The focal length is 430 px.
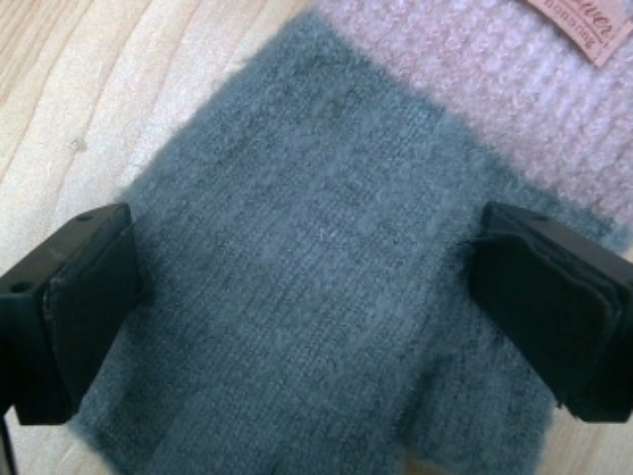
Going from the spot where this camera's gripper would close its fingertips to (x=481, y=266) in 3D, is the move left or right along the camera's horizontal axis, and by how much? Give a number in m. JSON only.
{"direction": "right", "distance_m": 0.041}

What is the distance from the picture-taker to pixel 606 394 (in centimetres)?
6.9

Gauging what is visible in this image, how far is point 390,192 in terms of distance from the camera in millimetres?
102

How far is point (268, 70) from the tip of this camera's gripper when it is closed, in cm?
4.0

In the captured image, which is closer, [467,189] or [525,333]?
[525,333]

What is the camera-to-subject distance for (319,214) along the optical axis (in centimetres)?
10.0

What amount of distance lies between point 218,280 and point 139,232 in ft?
0.07

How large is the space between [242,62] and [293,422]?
95mm

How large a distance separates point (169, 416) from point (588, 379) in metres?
0.08

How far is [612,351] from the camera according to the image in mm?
67

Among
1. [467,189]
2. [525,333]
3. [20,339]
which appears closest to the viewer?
[20,339]

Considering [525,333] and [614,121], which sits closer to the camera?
[525,333]

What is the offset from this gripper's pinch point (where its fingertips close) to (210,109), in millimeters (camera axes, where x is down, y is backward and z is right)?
(-30, -8, -23)

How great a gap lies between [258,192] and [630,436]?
4.27 inches

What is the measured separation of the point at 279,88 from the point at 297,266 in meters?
0.04

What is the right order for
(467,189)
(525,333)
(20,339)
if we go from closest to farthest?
1. (20,339)
2. (525,333)
3. (467,189)

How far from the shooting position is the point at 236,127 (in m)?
0.10

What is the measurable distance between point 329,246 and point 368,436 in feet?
0.14

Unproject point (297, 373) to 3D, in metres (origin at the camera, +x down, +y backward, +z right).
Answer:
(0.029, -0.093, -0.004)

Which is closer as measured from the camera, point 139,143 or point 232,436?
point 232,436

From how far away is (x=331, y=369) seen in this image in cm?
9.4

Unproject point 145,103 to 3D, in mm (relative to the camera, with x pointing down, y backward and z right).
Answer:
(-37, -114, -47)

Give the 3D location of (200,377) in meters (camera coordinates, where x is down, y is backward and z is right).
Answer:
(0.031, -0.092, -0.026)

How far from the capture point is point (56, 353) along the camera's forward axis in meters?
0.06

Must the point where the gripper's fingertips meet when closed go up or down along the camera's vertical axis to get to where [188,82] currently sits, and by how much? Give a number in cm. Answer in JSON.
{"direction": "up", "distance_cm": 3.9}

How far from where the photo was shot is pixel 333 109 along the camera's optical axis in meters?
0.11

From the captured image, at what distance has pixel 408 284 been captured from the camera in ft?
0.33
